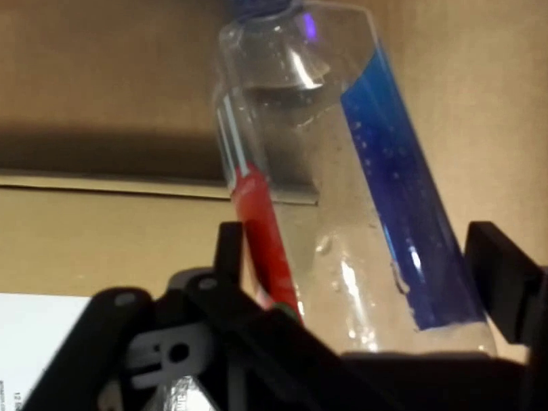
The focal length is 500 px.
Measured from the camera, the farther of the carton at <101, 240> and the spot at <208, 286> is the carton at <101, 240>.
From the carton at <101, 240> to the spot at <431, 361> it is 6.2 in.
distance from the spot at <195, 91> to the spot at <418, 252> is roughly 5.0 in
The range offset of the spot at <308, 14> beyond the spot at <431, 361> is 4.0 in.
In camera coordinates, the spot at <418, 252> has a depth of 6.2 in.
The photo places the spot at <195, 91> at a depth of 8.9 in.
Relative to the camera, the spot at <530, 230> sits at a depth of 9.3 in.
